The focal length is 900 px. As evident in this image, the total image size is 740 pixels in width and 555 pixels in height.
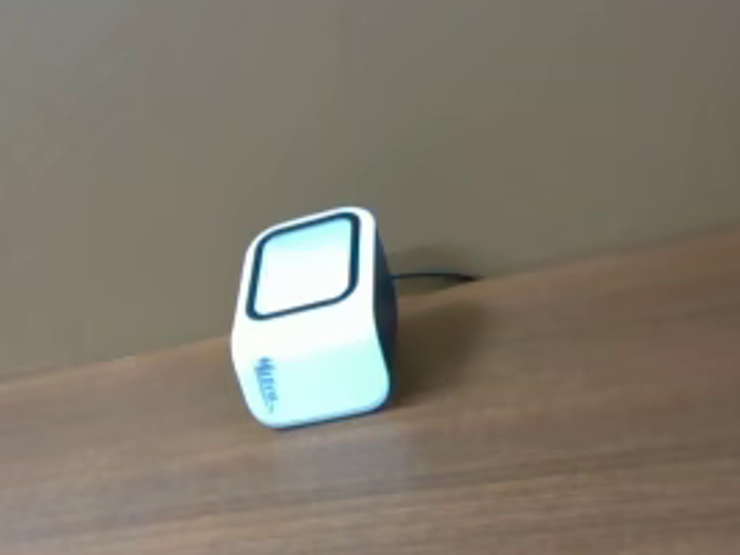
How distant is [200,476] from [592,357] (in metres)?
0.232

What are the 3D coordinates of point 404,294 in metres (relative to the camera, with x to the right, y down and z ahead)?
(0.024, 0.013, 0.659)

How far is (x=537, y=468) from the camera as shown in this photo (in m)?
0.426

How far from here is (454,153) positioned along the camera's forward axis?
2.015 feet

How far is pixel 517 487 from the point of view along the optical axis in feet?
1.368

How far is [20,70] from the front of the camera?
2.074 feet

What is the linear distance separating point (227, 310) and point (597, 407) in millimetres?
329

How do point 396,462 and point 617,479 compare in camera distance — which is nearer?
point 617,479

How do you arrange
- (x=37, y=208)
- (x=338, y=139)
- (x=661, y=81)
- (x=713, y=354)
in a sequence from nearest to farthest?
(x=713, y=354), (x=661, y=81), (x=338, y=139), (x=37, y=208)

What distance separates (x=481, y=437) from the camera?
46.4cm

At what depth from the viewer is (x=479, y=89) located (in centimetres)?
59.3

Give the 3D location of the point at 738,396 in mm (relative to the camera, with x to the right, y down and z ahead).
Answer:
(171, 56, 429)

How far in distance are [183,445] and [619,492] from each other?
10.93 inches

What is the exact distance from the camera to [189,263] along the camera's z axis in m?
0.680

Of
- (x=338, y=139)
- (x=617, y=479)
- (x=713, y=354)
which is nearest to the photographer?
(x=617, y=479)

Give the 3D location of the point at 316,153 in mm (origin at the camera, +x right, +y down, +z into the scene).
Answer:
(-39, -86, 629)

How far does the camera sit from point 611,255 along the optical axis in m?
0.608

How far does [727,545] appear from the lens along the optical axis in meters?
0.346

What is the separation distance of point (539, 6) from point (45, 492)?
0.433 m

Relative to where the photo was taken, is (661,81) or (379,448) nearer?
(379,448)

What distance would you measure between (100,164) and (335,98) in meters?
0.185

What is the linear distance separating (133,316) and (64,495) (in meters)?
0.198
